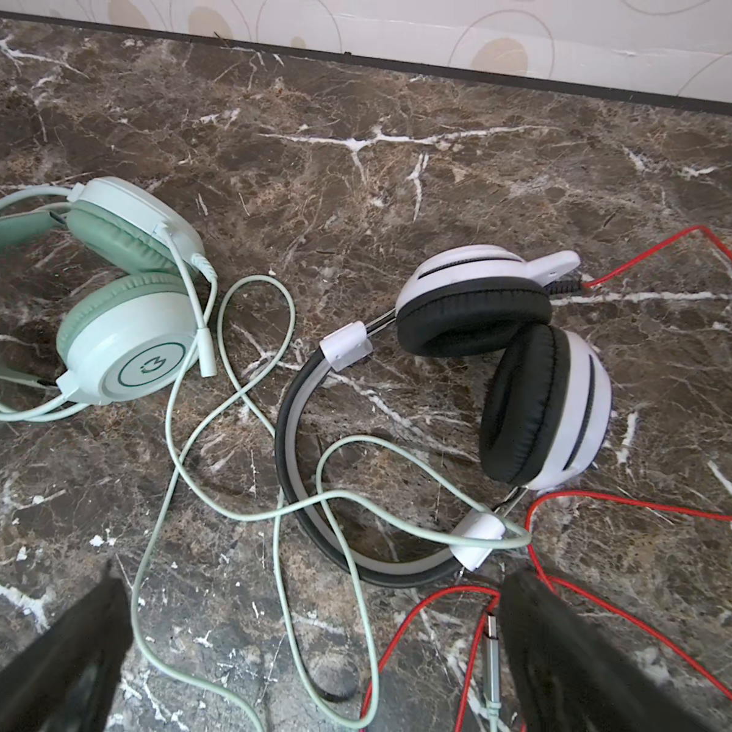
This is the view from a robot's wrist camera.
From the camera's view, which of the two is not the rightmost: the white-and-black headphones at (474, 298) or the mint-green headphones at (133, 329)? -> the mint-green headphones
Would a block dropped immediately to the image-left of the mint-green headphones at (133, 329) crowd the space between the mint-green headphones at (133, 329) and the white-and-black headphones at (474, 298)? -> no
